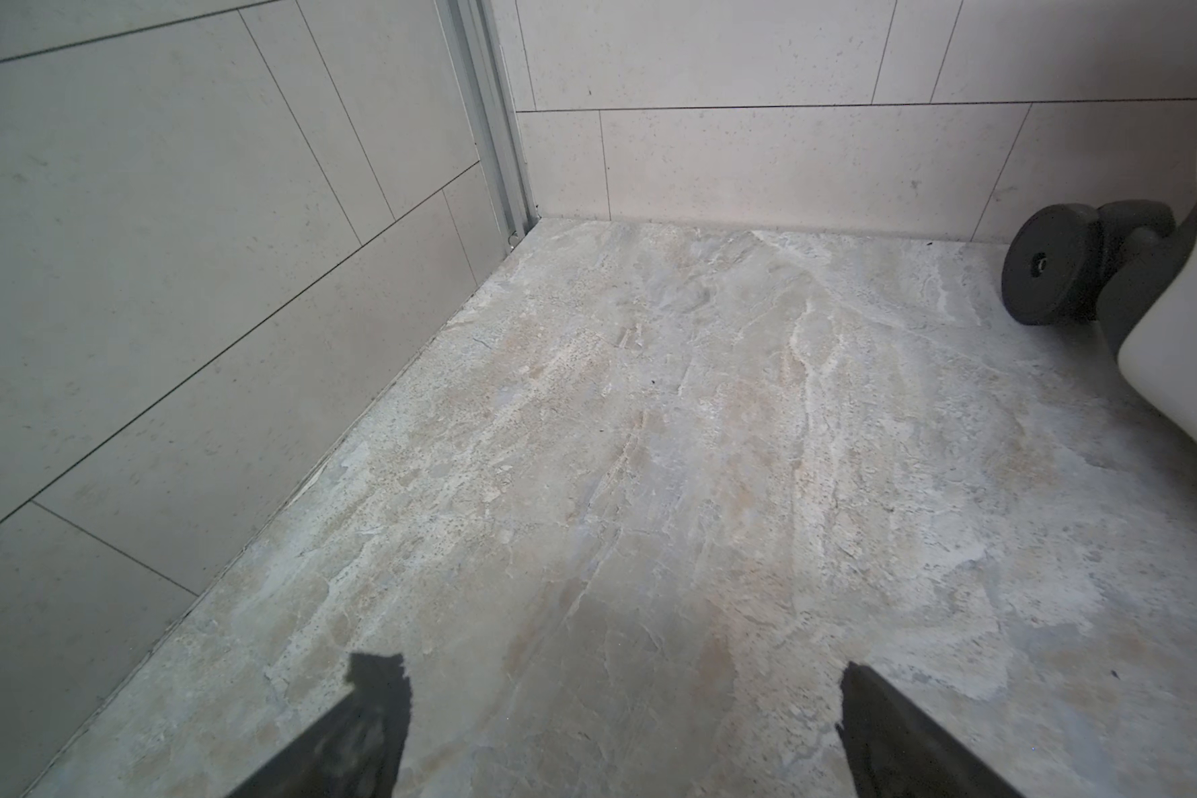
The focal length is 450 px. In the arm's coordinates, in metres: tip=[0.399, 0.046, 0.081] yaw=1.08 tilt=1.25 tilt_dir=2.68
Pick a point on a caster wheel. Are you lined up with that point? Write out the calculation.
Caster wheel: at (1051, 281)
Spot straight below the gripper: (645, 766)
Gap right in the picture ≈ 0.228 m
Gap up in the picture ≈ 0.190 m
Picture right, in the arm's axes = (cos(yaw), sin(yaw)) = (cos(1.08), sin(1.08)) = (0.471, 0.882)
Picture up, in the arm's axes = (-sin(yaw), cos(yaw)) = (-0.882, 0.471)
Move = gap right × picture right + gap up × picture up = 0.228 × (0.471, 0.882) + 0.190 × (-0.882, 0.471) = (-0.060, 0.291) m
New position = tip + move = (0.399, 0.046) + (-0.060, 0.291) = (0.339, 0.337) m
Length of the move = √((-0.060)² + 0.291²) = 0.297 m
Lined up (within 0.02 m)? 0.297 ≥ 0.02, so no
